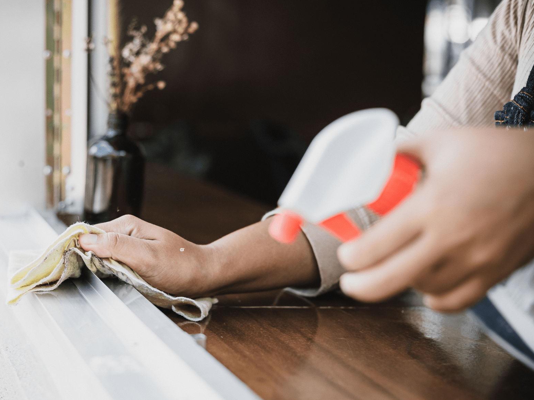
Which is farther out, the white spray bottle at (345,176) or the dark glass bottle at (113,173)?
the dark glass bottle

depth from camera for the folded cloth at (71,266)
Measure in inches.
37.3 in

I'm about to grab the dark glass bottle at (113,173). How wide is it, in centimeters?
7.8 cm

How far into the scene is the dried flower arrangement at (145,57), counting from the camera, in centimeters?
126.4 cm

